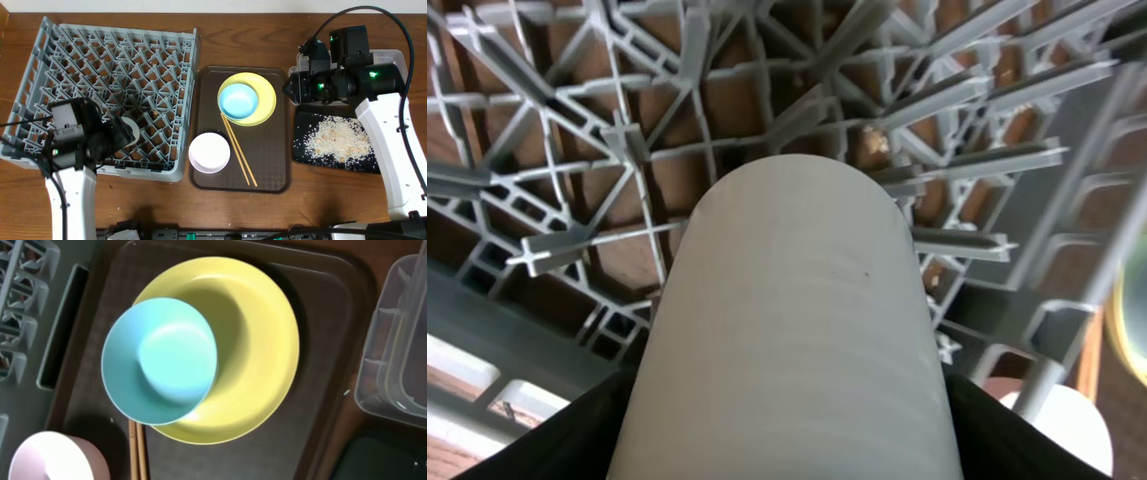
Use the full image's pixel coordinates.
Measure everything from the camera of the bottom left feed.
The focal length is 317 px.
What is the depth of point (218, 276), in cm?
31.8
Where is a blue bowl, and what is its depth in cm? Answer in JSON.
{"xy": [159, 362], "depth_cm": 34.1}
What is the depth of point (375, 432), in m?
0.274
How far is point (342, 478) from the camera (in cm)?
28.2
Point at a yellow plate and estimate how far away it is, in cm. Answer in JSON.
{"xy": [255, 342], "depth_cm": 30.9}
